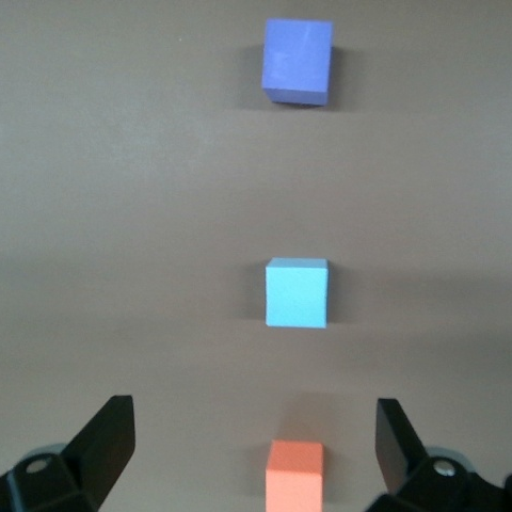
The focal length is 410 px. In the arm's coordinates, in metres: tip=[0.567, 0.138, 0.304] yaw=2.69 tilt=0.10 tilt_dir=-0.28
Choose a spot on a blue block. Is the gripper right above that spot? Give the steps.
Blue block: at (298, 292)
Spot straight below the gripper: (296, 286)
Offset right in the image ≈ 0.001 m
Offset up in the image ≈ -0.006 m
Image right, in the arm's axes = (cos(yaw), sin(yaw)) = (cos(2.69), sin(2.69)) = (-0.900, 0.436)
Image up, in the arm's axes = (-sin(yaw), cos(yaw)) = (-0.436, -0.900)
Move = offset right * image right + offset up * image up = 0.001 * (-0.900, 0.436) + (-0.006) * (-0.436, -0.900) = (0.002, 0.006) m
New position = tip + move = (0.567, 0.138) + (0.002, 0.006) = (0.569, 0.144) m
Length of the move = sqrt(0.002^2 + 0.006^2) = 0.006 m
Lined up (within 0.02 m)? 0.006 < 0.02, so yes
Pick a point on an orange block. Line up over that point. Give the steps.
Orange block: at (296, 475)
Spot straight below the gripper: (296, 286)
Offset right in the image ≈ -0.005 m
Offset up in the image ≈ -0.211 m
Image right, in the arm's axes = (cos(yaw), sin(yaw)) = (cos(2.69), sin(2.69)) = (-0.900, 0.436)
Image up, in the arm's axes = (-sin(yaw), cos(yaw)) = (-0.436, -0.900)
Move = offset right * image right + offset up * image up = -0.005 * (-0.900, 0.436) + (-0.211) * (-0.436, -0.900) = (0.096, 0.188) m
New position = tip + move = (0.567, 0.138) + (0.096, 0.188) = (0.663, 0.326) m
Length of the move = sqrt(0.096^2 + 0.188^2) = 0.211 m
Already lined up (within 0.02 m)? 0.211 >= 0.02, so no
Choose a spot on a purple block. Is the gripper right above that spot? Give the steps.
Purple block: at (298, 61)
Spot straight below the gripper: (296, 286)
Offset right in the image ≈ 0.004 m
Offset up in the image ≈ 0.207 m
Image right, in the arm's axes = (cos(yaw), sin(yaw)) = (cos(2.69), sin(2.69)) = (-0.900, 0.436)
Image up, in the arm's axes = (-sin(yaw), cos(yaw)) = (-0.436, -0.900)
Move = offset right * image right + offset up * image up = 0.004 * (-0.900, 0.436) + 0.207 * (-0.436, -0.900) = (-0.094, -0.185) m
New position = tip + move = (0.567, 0.138) + (-0.094, -0.185) = (0.473, -0.047) m
Length of the move = sqrt((-0.094)^2 + (-0.185)^2) = 0.208 m
Lined up (within 0.02 m)? 0.208 >= 0.02, so no
